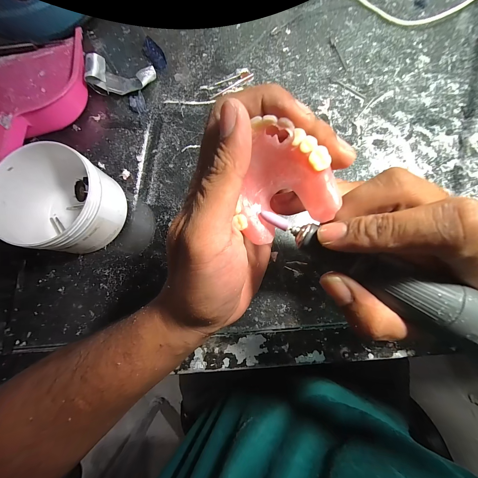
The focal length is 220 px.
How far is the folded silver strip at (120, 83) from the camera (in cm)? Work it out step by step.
Opposite edges: (84, 63), (156, 79)
Physical size ≈ 8.4 cm
Apparent size = √((156 - 84)² + (79 - 63)²) = 74 px
Depth = focal length × physical size / apparent size = 220 × 8.4 / 74 = 25.0 cm
